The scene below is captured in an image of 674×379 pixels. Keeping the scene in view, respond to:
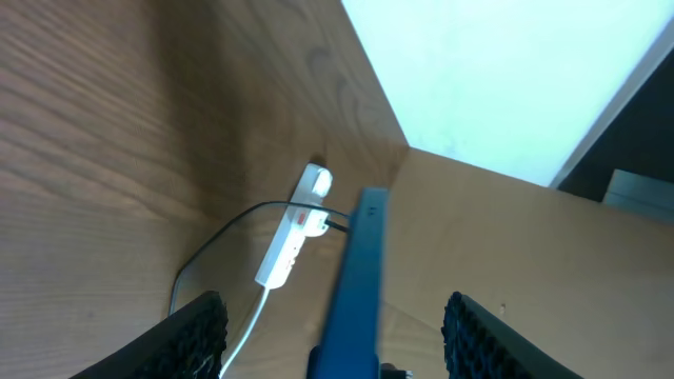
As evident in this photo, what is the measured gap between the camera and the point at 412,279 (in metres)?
0.84

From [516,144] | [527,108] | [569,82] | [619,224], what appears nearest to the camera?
[569,82]

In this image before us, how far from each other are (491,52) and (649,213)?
1.839ft

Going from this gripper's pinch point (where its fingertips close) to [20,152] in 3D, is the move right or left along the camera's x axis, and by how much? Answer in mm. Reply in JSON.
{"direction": "left", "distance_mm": 215}

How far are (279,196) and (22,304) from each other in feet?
1.00

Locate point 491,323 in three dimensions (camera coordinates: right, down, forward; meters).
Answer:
(0.033, 0.029, 0.073)

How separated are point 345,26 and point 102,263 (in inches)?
16.81

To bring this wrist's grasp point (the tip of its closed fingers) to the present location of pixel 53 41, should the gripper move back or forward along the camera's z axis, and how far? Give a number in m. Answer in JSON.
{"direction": "forward", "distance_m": 0.128}

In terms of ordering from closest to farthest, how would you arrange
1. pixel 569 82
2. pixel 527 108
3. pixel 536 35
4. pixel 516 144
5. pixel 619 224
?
1. pixel 536 35
2. pixel 569 82
3. pixel 527 108
4. pixel 516 144
5. pixel 619 224

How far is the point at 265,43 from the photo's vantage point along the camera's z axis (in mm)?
381

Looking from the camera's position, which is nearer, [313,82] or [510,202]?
[313,82]

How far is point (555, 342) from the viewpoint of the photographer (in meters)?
0.69

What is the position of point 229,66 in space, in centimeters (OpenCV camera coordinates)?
(-11.4, -12.7, 35.1)

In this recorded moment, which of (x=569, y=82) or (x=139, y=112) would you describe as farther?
(x=569, y=82)

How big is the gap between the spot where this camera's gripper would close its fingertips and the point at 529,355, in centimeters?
4.9

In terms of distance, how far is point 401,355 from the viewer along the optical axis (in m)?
0.80

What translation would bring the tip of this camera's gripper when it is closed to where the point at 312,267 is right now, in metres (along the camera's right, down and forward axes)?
(-0.055, 0.125, 0.601)

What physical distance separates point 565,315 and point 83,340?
31.98 inches

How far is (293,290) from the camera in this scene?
65.6cm

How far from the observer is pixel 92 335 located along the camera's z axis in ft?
1.07

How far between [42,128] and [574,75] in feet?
1.73

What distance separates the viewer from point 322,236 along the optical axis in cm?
68.7

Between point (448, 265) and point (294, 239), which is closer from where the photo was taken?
point (294, 239)

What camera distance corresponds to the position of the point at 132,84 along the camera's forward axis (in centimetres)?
27.5

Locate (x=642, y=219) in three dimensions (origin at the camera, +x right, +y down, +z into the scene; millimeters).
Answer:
(625, 61, 697)

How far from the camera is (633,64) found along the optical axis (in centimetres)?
35.7

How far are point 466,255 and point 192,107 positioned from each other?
0.69 m
